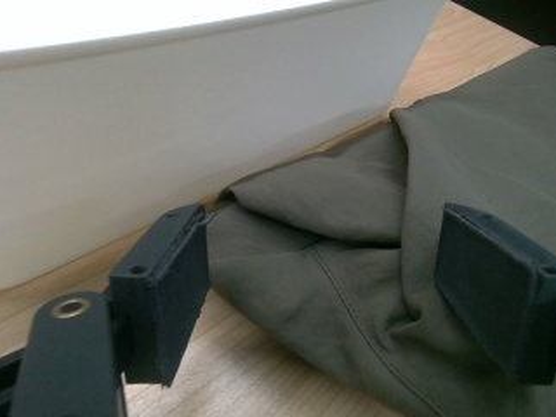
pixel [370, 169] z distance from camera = 0.172 m
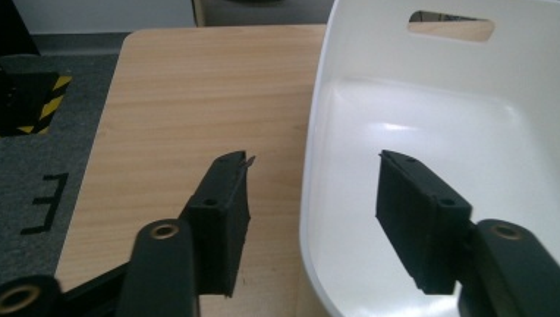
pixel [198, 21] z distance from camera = 1.400 m
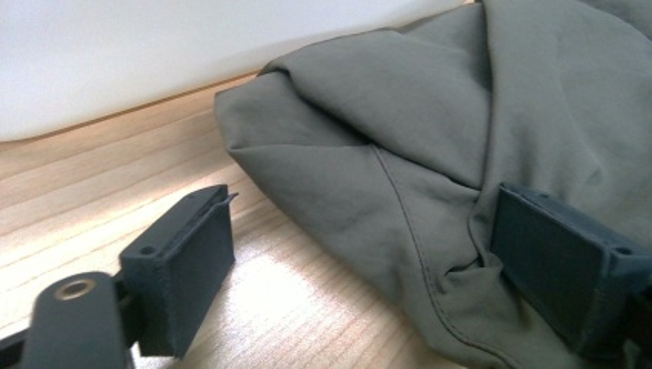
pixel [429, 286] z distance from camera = 0.085 m
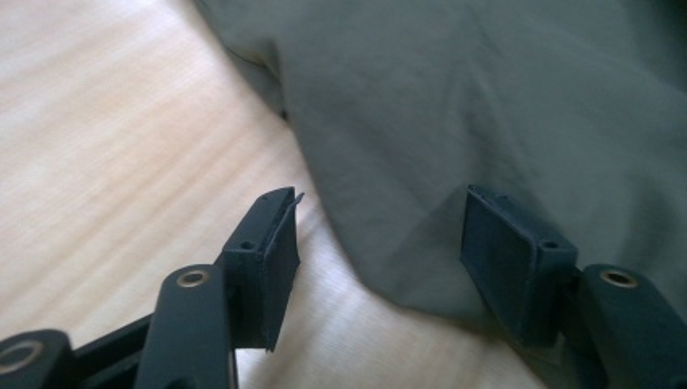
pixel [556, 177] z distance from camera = 0.100 m
